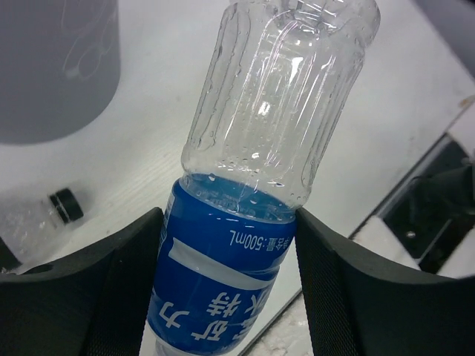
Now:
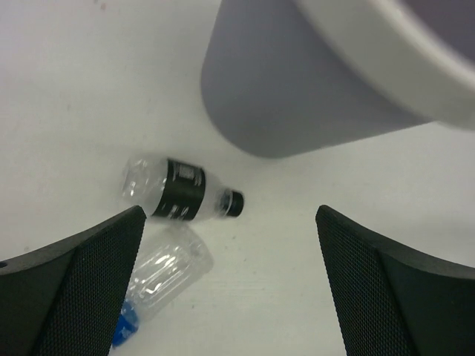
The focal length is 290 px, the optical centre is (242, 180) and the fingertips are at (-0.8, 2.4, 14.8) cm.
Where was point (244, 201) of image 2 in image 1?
[77, 193]
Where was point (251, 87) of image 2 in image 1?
out of view
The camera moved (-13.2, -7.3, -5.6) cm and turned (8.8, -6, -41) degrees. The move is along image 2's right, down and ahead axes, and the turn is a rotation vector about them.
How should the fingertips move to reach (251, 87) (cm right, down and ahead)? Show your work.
Same point in image 1: out of view, so can't triangulate
Depth by eye ≈ 24.6 cm
Right of the camera = (x - centre x) * depth / focal length = (251 - 242) * 24.6 / 290 = 0.8 cm
Down from the camera = (y - centre y) * depth / focal length = (87 - 180) * 24.6 / 290 = -7.9 cm
Offset = (right, down, depth) - fingertips = (0.8, -7.9, 24.6) - (-0.8, 2.4, 14.8) = (1.6, -10.3, 9.8) cm
Is that point where the fingertips would close? no
